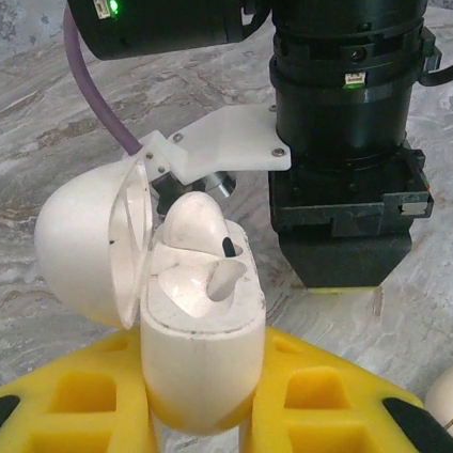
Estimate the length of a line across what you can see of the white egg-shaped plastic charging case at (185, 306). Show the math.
Physical size ≈ 4.7 cm
Edge pixels: (77, 176), (255, 389)
Apparent size = √((255 - 77)² + (389 - 176)²) = 278 px
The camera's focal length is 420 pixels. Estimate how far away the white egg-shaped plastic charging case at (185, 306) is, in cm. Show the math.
Depth = focal length · physical size / apparent size = 420 · 4.7 / 278 = 7.1 cm
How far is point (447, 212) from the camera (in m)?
0.29
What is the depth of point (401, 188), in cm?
16.5
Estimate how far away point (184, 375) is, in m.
0.06
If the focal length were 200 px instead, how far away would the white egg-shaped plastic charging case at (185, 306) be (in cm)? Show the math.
Depth = focal length · physical size / apparent size = 200 · 4.7 / 278 = 3.4 cm
